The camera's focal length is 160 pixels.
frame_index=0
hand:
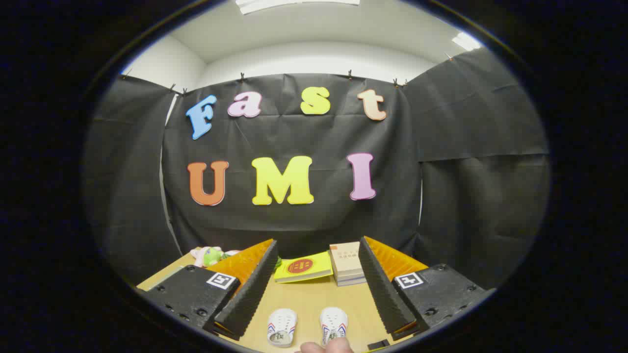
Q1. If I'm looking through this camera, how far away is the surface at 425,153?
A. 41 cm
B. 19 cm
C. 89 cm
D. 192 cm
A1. C

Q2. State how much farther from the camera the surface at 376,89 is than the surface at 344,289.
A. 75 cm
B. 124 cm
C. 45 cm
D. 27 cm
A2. C

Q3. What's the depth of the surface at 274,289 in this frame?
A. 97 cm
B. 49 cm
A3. B

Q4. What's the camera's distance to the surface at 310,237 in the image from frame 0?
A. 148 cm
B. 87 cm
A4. B

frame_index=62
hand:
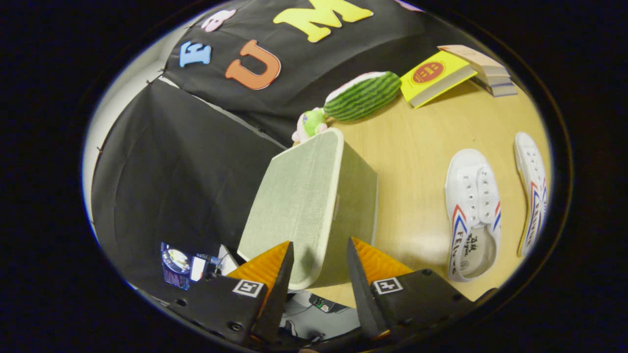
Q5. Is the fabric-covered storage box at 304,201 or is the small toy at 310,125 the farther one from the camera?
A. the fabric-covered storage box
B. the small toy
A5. B

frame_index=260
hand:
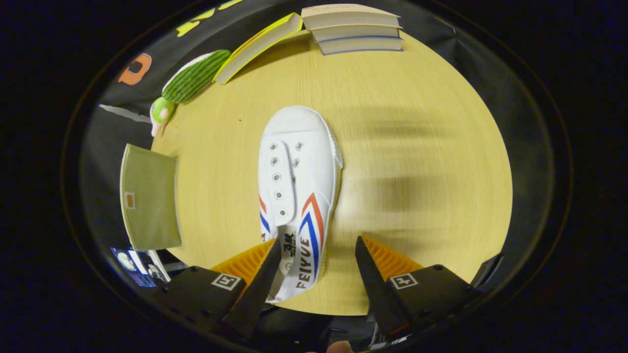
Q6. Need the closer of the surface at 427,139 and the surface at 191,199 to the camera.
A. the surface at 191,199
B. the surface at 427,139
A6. B

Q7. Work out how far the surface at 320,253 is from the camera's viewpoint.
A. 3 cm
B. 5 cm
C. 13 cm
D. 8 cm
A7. C

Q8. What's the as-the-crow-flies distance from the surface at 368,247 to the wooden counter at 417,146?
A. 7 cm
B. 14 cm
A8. B

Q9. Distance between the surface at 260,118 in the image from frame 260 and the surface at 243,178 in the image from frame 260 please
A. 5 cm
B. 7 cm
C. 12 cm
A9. C

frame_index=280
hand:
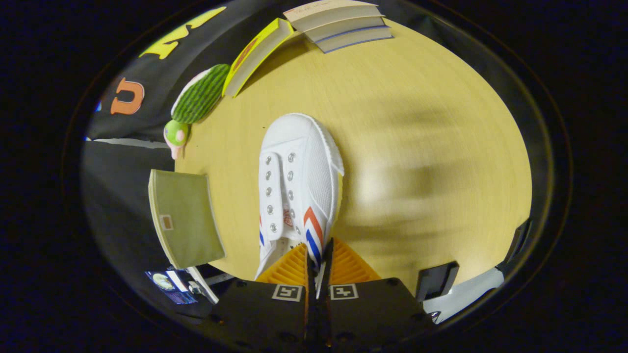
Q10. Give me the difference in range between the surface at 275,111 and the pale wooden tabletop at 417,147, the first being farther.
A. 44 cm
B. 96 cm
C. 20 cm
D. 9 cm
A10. D

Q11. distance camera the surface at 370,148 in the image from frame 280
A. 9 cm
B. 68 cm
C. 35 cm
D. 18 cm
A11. D

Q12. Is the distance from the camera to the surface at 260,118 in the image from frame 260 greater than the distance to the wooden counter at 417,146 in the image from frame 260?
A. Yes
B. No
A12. A

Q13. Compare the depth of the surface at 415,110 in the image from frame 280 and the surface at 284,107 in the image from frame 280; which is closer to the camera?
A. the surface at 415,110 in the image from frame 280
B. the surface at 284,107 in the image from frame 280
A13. A

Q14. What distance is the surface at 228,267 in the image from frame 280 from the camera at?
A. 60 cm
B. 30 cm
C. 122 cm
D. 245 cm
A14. B

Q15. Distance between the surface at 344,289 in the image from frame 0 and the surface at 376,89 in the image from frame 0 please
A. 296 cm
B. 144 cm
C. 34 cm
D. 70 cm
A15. B

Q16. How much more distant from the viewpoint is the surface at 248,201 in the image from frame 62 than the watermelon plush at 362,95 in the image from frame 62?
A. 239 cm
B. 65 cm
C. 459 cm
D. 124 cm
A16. B

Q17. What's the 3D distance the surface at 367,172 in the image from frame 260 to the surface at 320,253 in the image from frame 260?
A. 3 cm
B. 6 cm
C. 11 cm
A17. C

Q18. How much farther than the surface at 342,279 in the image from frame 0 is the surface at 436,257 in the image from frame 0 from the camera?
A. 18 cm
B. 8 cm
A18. A

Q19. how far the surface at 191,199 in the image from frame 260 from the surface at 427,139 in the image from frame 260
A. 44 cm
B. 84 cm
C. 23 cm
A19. A

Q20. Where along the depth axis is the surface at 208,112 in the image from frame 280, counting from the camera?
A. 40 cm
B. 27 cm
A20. A

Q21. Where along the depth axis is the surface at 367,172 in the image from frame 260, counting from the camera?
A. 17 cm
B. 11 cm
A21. A

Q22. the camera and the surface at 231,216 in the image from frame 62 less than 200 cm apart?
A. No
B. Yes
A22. B

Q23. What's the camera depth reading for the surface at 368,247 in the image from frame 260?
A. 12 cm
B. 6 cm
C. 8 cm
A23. A

